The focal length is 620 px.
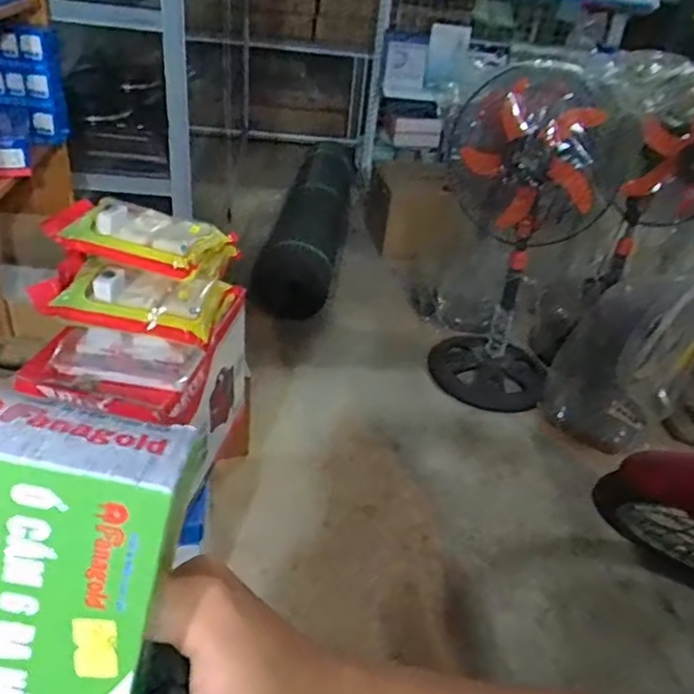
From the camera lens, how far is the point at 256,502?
1.493m

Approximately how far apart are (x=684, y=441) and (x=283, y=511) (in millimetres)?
1246

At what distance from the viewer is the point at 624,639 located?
1290 mm

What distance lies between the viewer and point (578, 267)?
234.0 centimetres

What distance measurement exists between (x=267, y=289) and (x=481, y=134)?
3.480 feet

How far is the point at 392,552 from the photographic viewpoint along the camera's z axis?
1432mm

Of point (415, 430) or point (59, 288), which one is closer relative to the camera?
point (59, 288)

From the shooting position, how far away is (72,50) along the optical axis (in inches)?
79.02

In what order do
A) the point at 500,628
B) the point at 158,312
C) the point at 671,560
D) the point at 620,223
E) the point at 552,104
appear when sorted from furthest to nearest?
the point at 620,223
the point at 552,104
the point at 671,560
the point at 500,628
the point at 158,312

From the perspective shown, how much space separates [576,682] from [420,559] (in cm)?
38.5

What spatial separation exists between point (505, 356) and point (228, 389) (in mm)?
1158

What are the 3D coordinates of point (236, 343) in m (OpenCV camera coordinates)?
(-0.207, -0.007, 1.175)

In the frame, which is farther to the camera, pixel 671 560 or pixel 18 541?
pixel 671 560

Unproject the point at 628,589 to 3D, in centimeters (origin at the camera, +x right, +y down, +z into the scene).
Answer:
(63.8, 54.9, 141.6)

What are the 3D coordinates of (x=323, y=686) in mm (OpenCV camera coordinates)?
(-10, 139, 255)

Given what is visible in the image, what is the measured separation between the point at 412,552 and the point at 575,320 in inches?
34.57

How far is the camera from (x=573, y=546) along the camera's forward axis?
1471 mm

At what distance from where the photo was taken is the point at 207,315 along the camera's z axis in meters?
0.888

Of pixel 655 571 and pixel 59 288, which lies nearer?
pixel 59 288

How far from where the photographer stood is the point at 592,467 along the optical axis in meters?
1.796

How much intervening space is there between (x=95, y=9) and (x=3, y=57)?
0.308 meters

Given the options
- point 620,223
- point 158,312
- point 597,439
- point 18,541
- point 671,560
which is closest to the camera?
point 18,541

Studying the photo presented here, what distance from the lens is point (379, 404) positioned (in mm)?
1754
